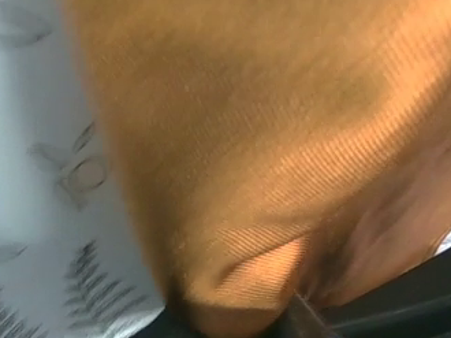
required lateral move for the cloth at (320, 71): right
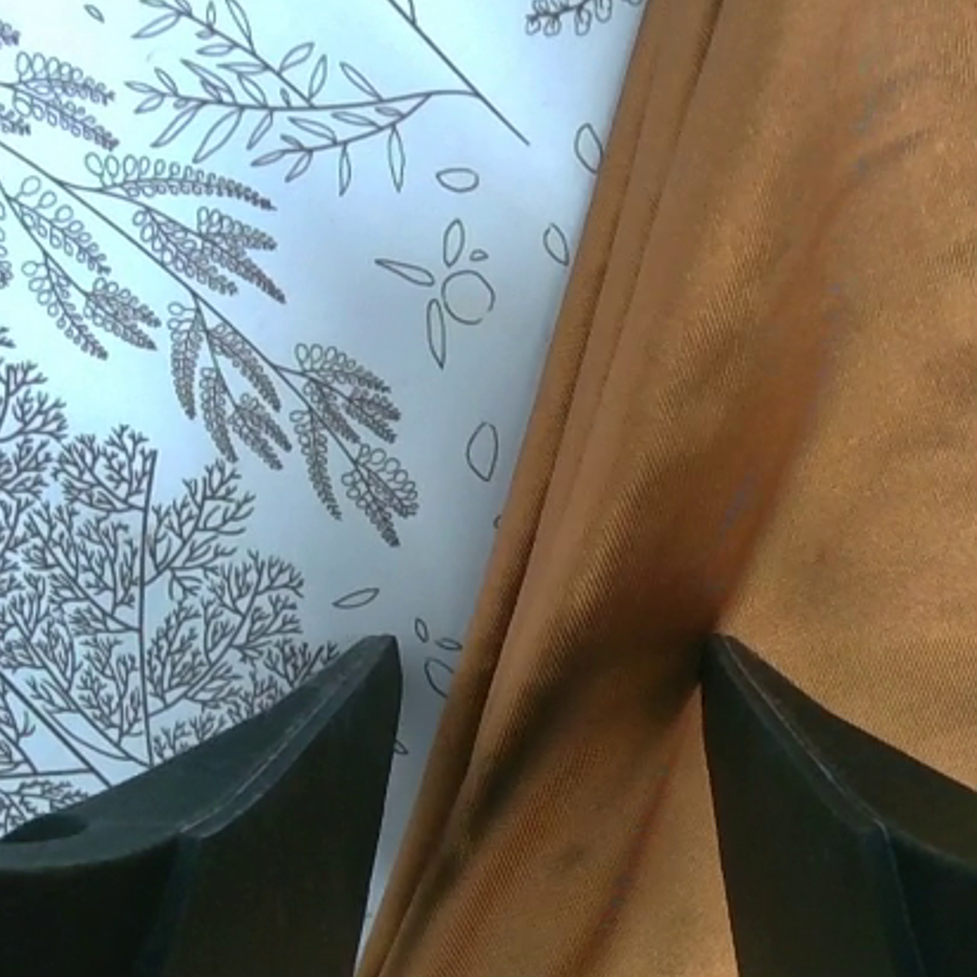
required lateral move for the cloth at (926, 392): right
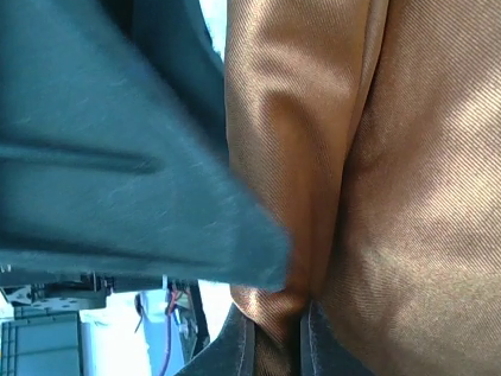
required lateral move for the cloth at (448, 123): right
